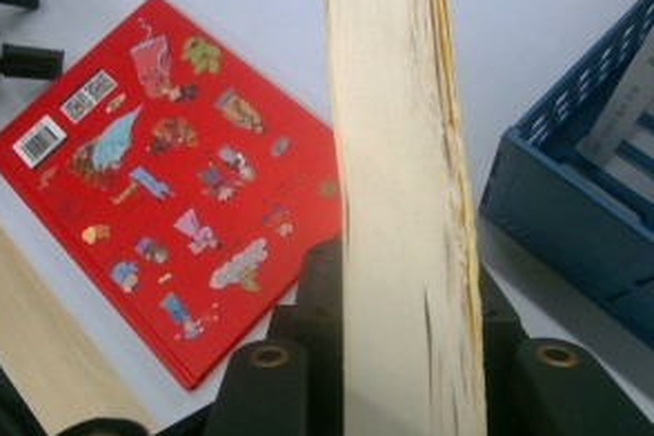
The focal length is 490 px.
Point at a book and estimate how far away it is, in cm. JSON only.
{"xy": [163, 159], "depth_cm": 32.4}
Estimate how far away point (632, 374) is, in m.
0.254
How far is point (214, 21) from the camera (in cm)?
36.6
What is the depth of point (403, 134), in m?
0.074
